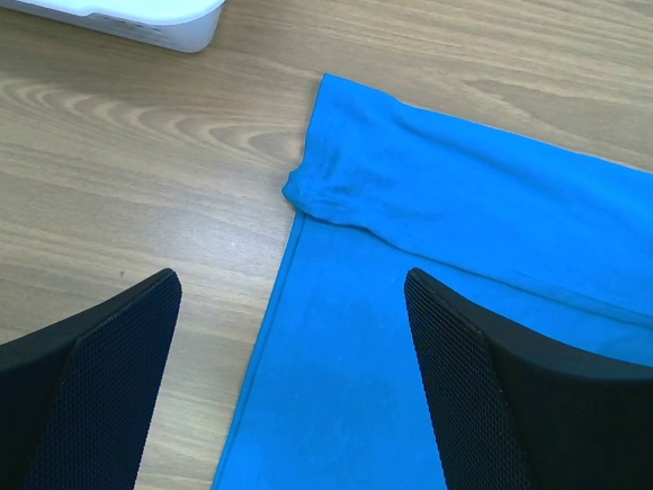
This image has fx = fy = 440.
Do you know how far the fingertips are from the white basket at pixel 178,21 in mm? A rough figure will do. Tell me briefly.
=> That's about 133 mm.
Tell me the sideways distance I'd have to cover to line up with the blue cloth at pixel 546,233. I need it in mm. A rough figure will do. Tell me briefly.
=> It comes to 169 mm right.
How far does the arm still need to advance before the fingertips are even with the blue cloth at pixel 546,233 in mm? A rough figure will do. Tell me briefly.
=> Approximately 102 mm.
